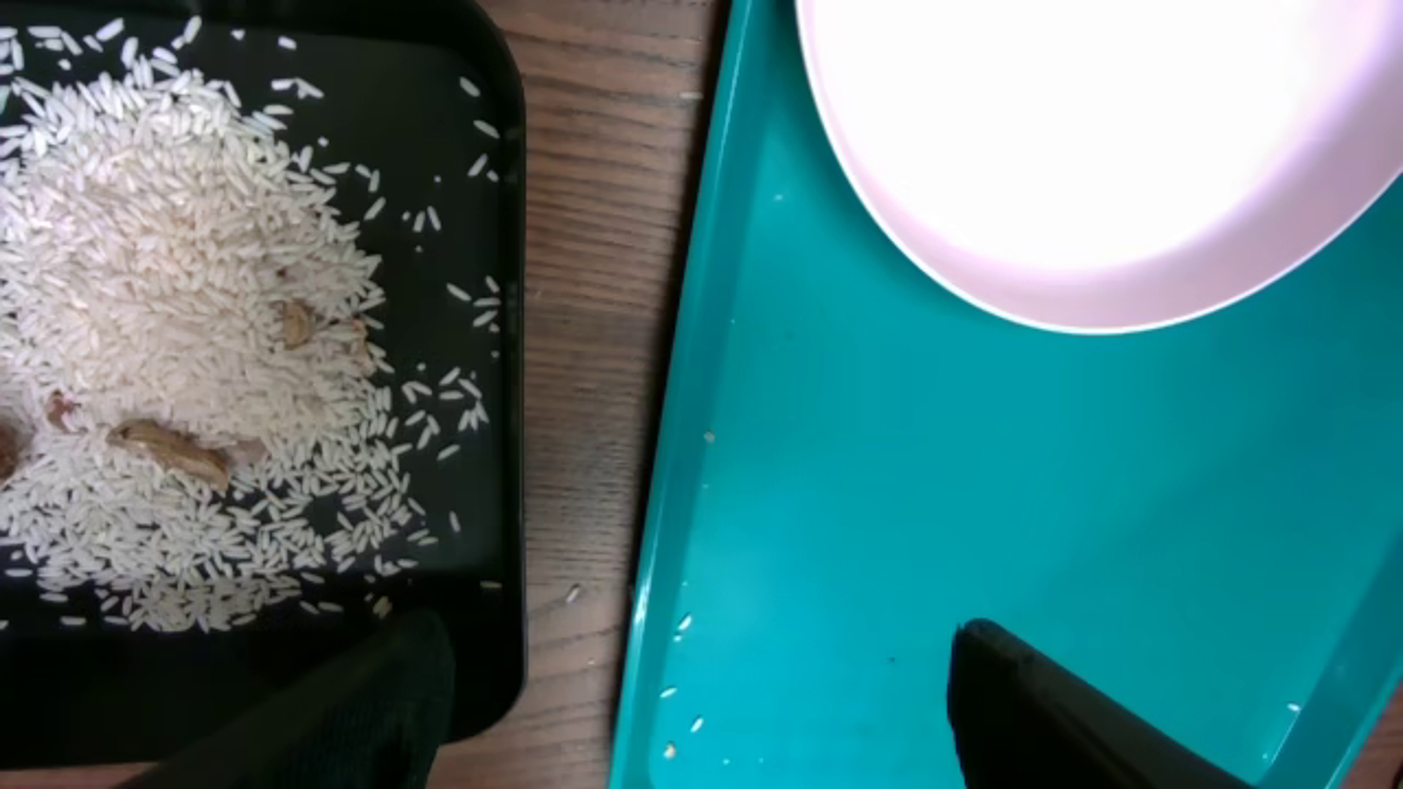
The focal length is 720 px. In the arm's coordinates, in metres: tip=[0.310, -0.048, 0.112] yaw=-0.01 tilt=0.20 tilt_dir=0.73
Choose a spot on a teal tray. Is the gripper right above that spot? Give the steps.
Teal tray: at (937, 467)
Spot straight below the gripper: (641, 381)
Offset right in the image ≈ 0.094 m
Offset up in the image ≈ -0.032 m
Image right, in the arm's axes = (cos(yaw), sin(yaw)) = (cos(-0.01), sin(-0.01)) = (1.000, -0.010)
Image up, in the arm's axes = (-sin(yaw), cos(yaw)) = (0.010, 1.000)
Move = offset right · image right + offset up · image up = 0.094 · (1.000, -0.010) + (-0.032) · (0.010, 1.000) = (0.094, -0.033) m
New position = tip + move = (0.310, -0.048) + (0.094, -0.033) = (0.404, -0.081) m
Distance to move = √(0.094² + (-0.033)²) = 0.100 m
Lined up (within 0.02 m)? 0.100 ≥ 0.02, so no
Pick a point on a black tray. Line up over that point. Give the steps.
Black tray: at (119, 693)
Spot straight below the gripper: (641, 381)
Offset right in the image ≈ -0.147 m
Offset up in the image ≈ -0.079 m
Image right, in the arm's axes = (cos(yaw), sin(yaw)) = (cos(-0.01), sin(-0.01)) = (1.000, -0.010)
Image up, in the arm's axes = (-sin(yaw), cos(yaw)) = (0.010, 1.000)
Move = offset right · image right + offset up · image up = -0.147 · (1.000, -0.010) + (-0.079) · (0.010, 1.000) = (-0.148, -0.078) m
New position = tip + move = (0.310, -0.048) + (-0.148, -0.078) = (0.162, -0.126) m
Distance to move = √((-0.148)² + (-0.078)²) = 0.167 m
Already lined up (within 0.02 m)? 0.167 ≥ 0.02, so no
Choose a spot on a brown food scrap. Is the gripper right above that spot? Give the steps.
Brown food scrap: at (139, 435)
Spot straight below the gripper: (641, 381)
Offset right in the image ≈ -0.132 m
Offset up in the image ≈ -0.006 m
Image right, in the arm's axes = (cos(yaw), sin(yaw)) = (cos(-0.01), sin(-0.01)) = (1.000, -0.010)
Image up, in the arm's axes = (-sin(yaw), cos(yaw)) = (0.010, 1.000)
Move = offset right · image right + offset up · image up = -0.132 · (1.000, -0.010) + (-0.006) · (0.010, 1.000) = (-0.132, -0.005) m
New position = tip + move = (0.310, -0.048) + (-0.132, -0.005) = (0.178, -0.053) m
Distance to move = √((-0.132)² + (-0.005)²) = 0.132 m
Lined up (within 0.02 m)? 0.132 ≥ 0.02, so no
